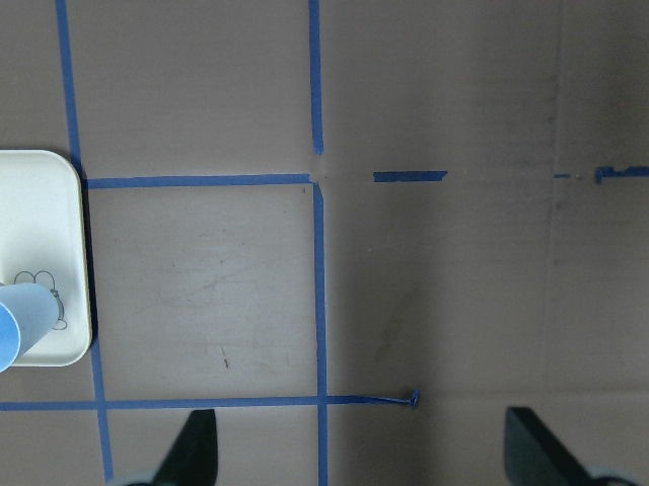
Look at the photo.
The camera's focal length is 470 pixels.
Would you say the pale blue IKEA cup at (x=27, y=306) is less than 0.2 metres from the gripper's fingertips? Reply YES or NO.
NO

